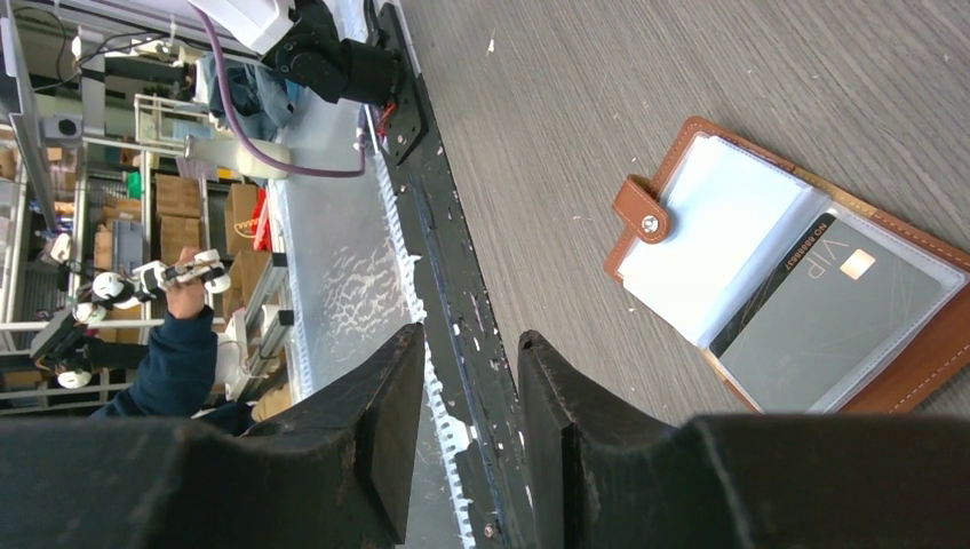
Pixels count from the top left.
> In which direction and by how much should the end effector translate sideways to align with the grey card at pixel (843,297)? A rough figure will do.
right: 6 inches
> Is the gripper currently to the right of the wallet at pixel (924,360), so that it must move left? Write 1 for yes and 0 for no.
0
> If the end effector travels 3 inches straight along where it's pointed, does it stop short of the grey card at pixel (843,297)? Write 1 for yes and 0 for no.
0
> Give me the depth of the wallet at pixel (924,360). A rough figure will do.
7 inches
